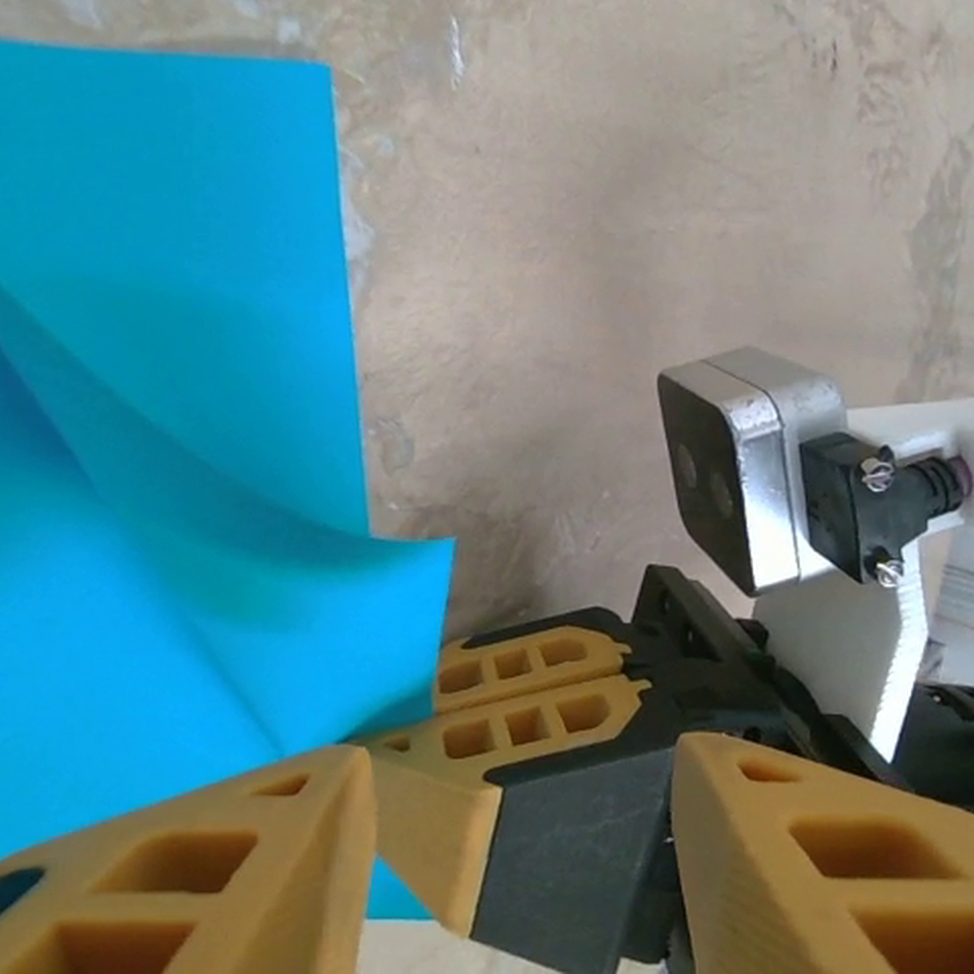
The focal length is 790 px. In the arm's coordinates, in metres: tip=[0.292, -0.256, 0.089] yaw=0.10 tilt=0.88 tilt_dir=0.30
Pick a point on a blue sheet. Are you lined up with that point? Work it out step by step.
Blue sheet: pixel (136, 599)
Spot straight below the gripper: (221, 607)
Gap right in the picture: about -0.012 m
Gap up in the picture: about 0.003 m
Picture right, in the arm's axes = (cos(yaw), sin(yaw)) = (cos(0.10), sin(0.10)) = (0.995, 0.100)
Picture up, in the arm's axes = (-sin(yaw), cos(yaw)) = (-0.100, 0.995)
Move = gap right * picture right + gap up * picture up = -0.012 * (0.995, 0.100) + 0.003 * (-0.100, 0.995) = (-0.012, 0.002) m
New position = tip + move = (0.292, -0.256) + (-0.012, 0.002) = (0.280, -0.254) m
Distance to move = sqrt((-0.012)^2 + 0.002^2) = 0.012 m
Lined up (within 0.02 m)? 0.012 < 0.02, so yes
